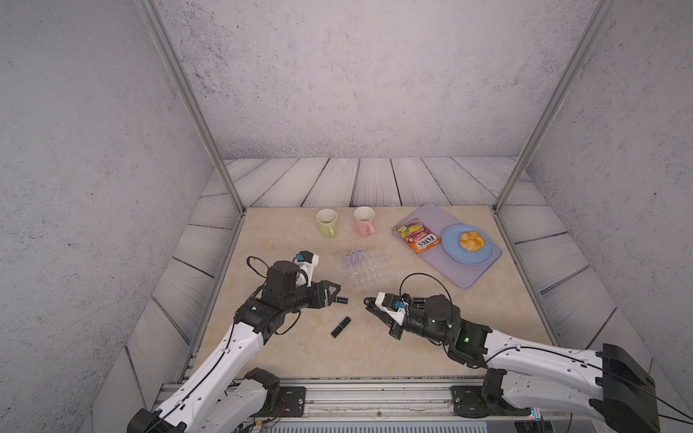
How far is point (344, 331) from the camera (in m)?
0.874
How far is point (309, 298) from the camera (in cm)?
68.0
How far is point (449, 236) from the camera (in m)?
1.103
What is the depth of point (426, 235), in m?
1.092
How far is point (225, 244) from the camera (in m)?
1.162
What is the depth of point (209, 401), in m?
0.436
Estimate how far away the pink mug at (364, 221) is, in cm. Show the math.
True size ≈ 12.8 cm
Opposite edges: (364, 205), (364, 237)
Size in pixels = 237 - 205 = 32 px
Focal length ≈ 270 px
Distance = focal length * true size / size in pixels = 270 * 12.8 / 32 = 108.0 cm
